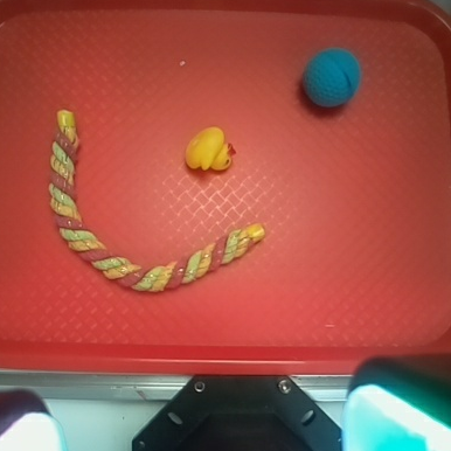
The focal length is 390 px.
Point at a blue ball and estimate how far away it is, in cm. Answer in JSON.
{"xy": [331, 77], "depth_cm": 27.2}
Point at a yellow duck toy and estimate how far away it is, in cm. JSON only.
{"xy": [208, 150], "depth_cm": 27.4}
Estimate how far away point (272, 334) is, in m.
0.28
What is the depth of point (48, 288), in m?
0.28
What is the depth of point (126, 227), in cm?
28.4
